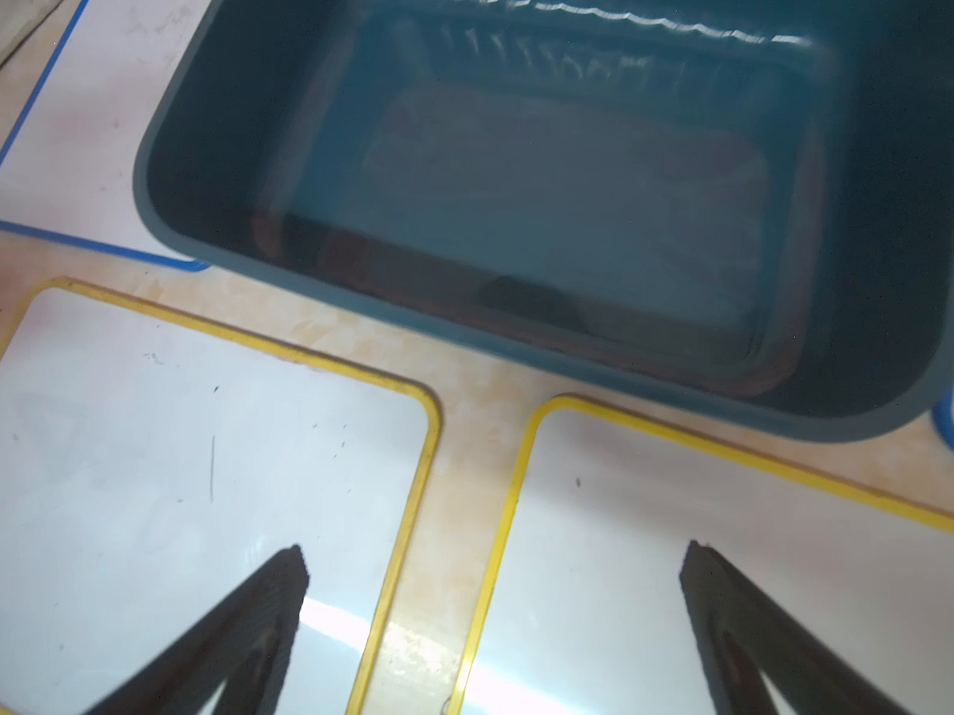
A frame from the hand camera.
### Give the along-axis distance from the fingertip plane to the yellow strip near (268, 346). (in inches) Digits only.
6.2

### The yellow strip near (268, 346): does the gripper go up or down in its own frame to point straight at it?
down

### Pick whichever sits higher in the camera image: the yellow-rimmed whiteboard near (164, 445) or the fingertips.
the yellow-rimmed whiteboard near (164, 445)

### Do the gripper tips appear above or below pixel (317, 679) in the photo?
above

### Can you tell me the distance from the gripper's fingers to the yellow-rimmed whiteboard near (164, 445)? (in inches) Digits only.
9.5

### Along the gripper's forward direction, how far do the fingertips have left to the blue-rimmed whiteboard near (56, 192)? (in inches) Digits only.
9.9

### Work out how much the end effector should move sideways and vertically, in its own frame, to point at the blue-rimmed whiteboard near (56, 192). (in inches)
left 12.7 and up 2.1

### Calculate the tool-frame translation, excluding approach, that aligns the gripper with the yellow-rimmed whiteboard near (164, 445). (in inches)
left 7.7 and down 2.6

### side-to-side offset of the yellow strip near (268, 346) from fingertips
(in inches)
left 5.4

